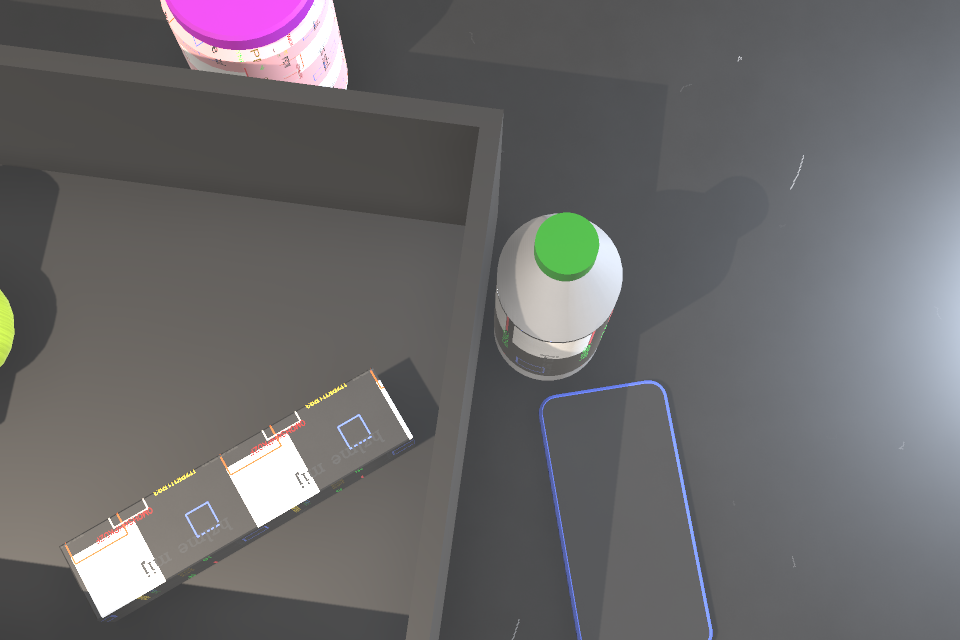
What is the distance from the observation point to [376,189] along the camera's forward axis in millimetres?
793

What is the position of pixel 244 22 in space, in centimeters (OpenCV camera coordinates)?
(-11.9, -15.0, 70.8)

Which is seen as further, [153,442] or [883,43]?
[883,43]

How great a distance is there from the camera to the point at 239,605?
788 mm

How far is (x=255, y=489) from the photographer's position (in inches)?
30.08

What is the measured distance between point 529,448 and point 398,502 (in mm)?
82

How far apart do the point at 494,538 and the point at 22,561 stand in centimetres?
26.7

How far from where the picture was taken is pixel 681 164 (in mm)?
851

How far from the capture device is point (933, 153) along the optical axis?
0.854m

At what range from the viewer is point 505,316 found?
72.7 cm

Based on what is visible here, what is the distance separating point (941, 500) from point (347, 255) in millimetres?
373

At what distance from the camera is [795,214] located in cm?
84.5

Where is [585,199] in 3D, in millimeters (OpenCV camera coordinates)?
(64, -73, 846)

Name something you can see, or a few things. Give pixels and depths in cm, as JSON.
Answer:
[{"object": "bottle", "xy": [555, 295], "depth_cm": 67.8}]

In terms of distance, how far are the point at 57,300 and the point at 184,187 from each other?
100 mm

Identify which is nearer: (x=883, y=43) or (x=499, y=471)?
(x=499, y=471)

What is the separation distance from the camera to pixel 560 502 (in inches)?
31.37
